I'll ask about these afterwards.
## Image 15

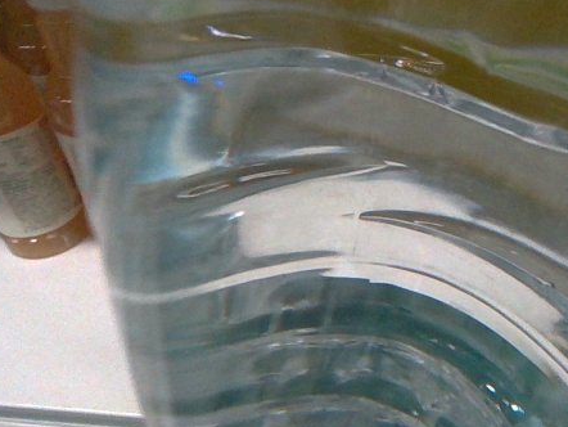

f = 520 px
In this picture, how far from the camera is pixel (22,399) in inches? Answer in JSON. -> {"answer_in": 12.5}
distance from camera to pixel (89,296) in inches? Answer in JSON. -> {"answer_in": 14.7}
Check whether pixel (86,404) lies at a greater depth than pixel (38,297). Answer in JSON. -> {"answer": false}
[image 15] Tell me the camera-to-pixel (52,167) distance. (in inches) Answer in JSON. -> {"answer_in": 14.9}
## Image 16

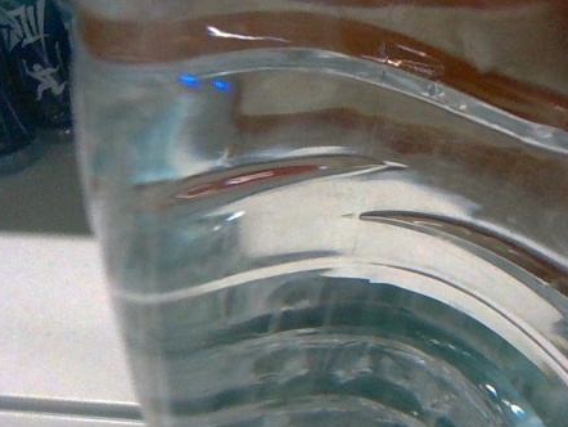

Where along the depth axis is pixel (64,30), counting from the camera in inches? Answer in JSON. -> {"answer_in": 18.4}
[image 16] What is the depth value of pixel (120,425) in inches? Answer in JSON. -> {"answer_in": 11.2}
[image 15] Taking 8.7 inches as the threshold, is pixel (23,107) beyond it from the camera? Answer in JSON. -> {"answer": true}
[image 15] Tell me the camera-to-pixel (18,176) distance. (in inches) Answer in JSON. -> {"answer_in": 14.3}
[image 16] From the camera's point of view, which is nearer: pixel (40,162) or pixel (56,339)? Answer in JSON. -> {"answer": "pixel (56,339)"}
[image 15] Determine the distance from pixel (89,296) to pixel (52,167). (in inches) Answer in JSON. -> {"answer_in": 3.7}
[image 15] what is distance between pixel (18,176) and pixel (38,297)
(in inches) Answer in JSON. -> {"answer_in": 3.3}
